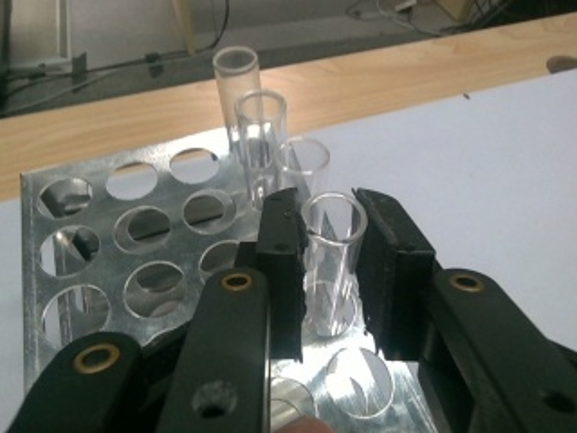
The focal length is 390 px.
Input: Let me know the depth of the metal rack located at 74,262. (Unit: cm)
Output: Somewhere near 12.6 centimeters.
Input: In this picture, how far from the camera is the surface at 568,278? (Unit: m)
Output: 0.217 meters from the camera.
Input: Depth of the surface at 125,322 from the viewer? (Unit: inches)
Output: The depth is 4.1 inches.
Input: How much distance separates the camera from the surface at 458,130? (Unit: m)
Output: 0.281 meters.
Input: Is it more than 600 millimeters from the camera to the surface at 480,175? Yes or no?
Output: no
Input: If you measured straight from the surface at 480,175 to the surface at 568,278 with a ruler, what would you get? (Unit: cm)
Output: Close to 7.9 centimeters.
